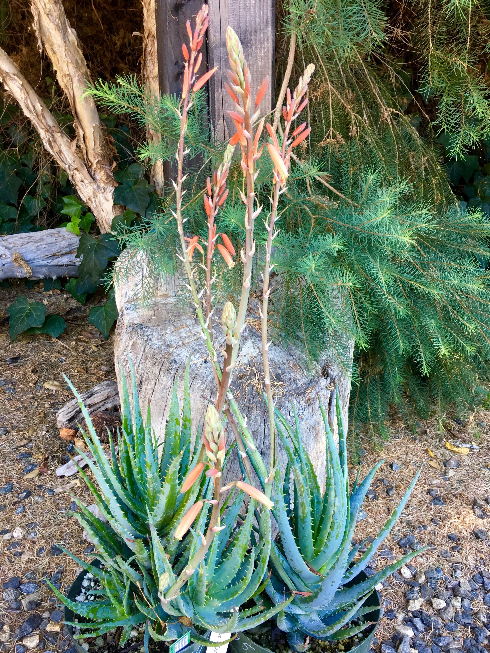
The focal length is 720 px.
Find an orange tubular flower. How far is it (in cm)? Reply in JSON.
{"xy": [187, 520], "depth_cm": 58.9}
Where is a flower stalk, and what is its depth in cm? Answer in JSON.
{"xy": [270, 223], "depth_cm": 62.4}
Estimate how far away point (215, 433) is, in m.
0.564
